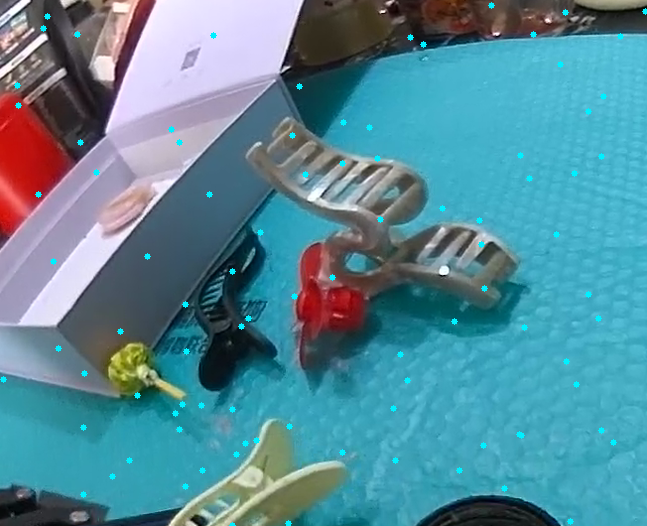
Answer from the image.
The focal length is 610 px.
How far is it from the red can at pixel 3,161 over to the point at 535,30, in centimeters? 48.9 cm.
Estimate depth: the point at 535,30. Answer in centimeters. 43.6 cm.
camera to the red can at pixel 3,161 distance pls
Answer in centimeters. 55.1 cm.
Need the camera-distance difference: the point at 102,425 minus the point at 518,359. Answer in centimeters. 9.8 cm.
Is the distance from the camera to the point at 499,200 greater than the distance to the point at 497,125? No.
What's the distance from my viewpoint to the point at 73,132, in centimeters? 64.8 cm.
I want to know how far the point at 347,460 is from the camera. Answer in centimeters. 21.6 cm.
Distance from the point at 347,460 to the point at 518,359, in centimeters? 7.3 cm.
